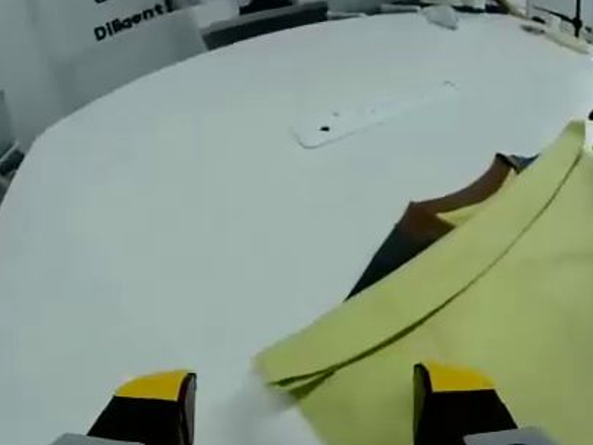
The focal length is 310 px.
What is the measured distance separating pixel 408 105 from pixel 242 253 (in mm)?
263

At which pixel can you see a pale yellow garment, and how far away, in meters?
(515, 306), 0.142 meters

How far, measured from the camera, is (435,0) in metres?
1.000

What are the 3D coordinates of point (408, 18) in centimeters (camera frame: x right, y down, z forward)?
(36.6, -66.1, 80.3)

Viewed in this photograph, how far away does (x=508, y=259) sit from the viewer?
0.165m

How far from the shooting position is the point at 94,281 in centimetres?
20.7

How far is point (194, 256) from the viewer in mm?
212

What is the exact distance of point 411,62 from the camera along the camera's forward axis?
45.0 cm

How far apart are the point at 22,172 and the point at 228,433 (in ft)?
2.036

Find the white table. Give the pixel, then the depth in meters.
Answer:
(179, 218), 0.244 meters

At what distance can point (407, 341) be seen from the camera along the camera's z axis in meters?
0.143

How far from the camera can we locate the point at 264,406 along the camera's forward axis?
0.442 ft

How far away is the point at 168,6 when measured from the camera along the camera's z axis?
1.751 metres

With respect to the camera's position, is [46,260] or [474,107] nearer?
[46,260]

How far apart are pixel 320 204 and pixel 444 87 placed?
287mm

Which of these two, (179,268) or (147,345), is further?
(179,268)

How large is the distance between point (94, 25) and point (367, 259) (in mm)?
2447

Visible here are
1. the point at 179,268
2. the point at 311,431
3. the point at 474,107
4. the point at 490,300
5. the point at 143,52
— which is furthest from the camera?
the point at 143,52

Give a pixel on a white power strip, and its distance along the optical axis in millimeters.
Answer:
(376, 113), 321 millimeters

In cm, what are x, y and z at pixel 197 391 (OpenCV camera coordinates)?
(-5.3, 9.0, 14.3)
